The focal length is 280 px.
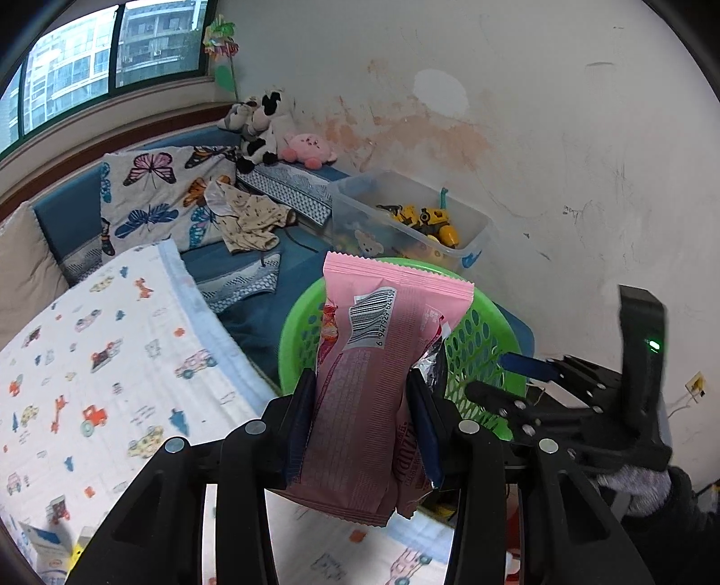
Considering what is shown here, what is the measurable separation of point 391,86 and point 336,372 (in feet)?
3.21

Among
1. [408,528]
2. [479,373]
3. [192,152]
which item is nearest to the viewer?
[408,528]

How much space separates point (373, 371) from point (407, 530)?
0.18 m

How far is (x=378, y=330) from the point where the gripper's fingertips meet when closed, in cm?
2.5

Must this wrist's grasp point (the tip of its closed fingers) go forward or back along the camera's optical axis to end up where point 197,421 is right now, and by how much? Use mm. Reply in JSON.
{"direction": "forward", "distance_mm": 85}

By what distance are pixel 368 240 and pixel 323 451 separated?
0.70m

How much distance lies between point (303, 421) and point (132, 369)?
27.6 centimetres

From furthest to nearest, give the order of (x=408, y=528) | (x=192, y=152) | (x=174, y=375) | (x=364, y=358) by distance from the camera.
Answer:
(x=192, y=152) → (x=174, y=375) → (x=408, y=528) → (x=364, y=358)

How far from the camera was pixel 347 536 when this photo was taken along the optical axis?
0.561 feet

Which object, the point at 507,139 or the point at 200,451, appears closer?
the point at 200,451

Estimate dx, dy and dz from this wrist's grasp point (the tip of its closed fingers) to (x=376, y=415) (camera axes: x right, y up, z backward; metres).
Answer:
(0.007, -0.010, 0.023)

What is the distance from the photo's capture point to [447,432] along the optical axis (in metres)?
0.08

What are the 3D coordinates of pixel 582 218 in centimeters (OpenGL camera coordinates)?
(64.2, 25.3, -57.8)

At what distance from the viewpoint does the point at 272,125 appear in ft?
3.02

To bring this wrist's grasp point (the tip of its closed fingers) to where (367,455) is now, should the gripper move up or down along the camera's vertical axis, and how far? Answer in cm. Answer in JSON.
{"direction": "down", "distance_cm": 2.4}

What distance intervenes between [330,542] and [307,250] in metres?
0.85

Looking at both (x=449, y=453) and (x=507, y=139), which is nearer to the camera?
(x=449, y=453)

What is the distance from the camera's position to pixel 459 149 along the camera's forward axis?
71.7 centimetres

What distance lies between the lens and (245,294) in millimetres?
719

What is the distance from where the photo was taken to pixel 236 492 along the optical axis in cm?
4.9

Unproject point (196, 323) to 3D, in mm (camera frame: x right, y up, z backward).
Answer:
(-195, -21, -292)

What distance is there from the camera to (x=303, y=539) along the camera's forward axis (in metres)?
0.16

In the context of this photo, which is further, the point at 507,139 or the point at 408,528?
the point at 507,139

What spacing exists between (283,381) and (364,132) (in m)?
0.96

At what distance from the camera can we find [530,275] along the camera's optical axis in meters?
0.77

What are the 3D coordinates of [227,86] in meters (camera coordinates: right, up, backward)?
(-0.694, 1.159, -0.987)

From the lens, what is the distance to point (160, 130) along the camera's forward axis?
2.847 feet
